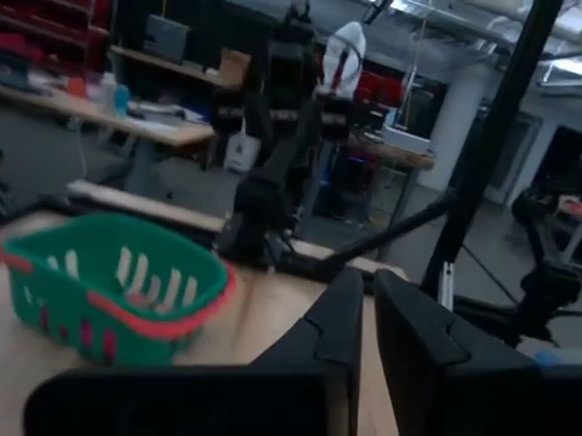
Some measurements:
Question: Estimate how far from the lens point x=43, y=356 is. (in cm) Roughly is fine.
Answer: about 43 centimetres

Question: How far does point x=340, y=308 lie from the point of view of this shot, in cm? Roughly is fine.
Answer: about 8 centimetres

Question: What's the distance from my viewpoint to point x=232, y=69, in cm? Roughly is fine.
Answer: about 465 centimetres

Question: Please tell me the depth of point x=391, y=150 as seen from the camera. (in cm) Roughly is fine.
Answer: about 248 centimetres

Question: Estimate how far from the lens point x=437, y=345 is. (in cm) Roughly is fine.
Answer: about 6 centimetres

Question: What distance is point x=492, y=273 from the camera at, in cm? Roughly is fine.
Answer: about 353 centimetres

